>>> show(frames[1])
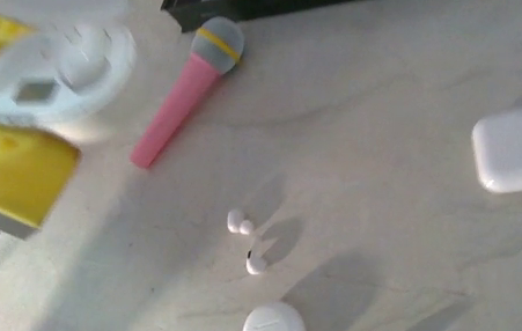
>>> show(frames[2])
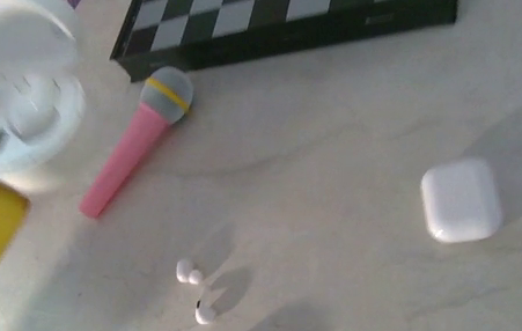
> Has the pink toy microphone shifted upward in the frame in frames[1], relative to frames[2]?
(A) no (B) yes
(B)
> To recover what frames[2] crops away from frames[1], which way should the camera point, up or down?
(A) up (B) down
(B)
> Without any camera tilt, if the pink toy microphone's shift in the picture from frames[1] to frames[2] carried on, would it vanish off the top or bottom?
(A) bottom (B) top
(A)
